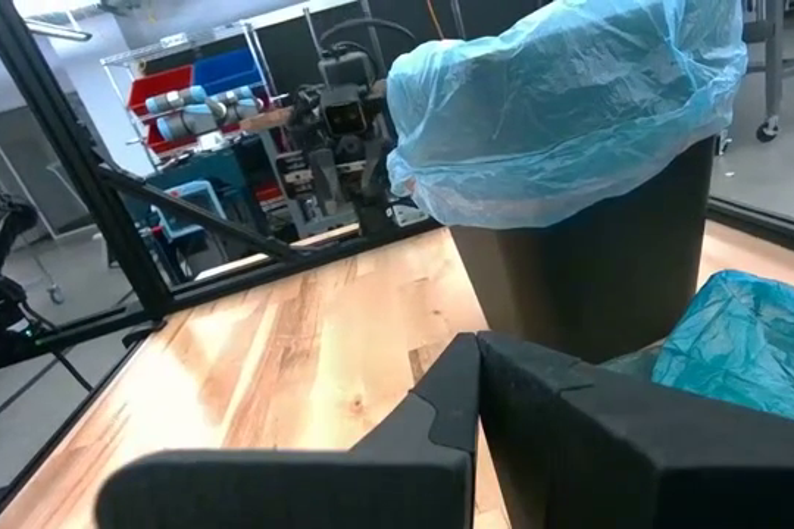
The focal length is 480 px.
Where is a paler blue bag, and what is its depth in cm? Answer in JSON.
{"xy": [547, 112], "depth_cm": 25.7}
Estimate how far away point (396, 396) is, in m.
0.40
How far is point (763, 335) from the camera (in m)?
0.20
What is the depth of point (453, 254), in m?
0.64
